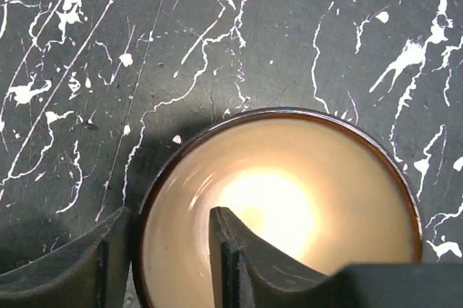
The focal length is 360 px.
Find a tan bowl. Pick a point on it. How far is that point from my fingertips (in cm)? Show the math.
Where the fingertips would meet: at (171, 213), depth ≈ 14.9 cm
Tan bowl: at (306, 179), depth ≈ 16.0 cm
Ahead = object depth - fingertip depth = 16.0 - 14.9 = 1.1 cm
Right of the fingertips ≈ 6.0 cm
Down from the fingertips ≈ -1.4 cm
Total distance = √(ahead² + right² + down²) = √(1.1² + 6.0² + (-1.4)²) = 6.3 cm
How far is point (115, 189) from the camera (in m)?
0.19
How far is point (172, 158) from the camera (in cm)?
14.0
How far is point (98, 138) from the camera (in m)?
0.19
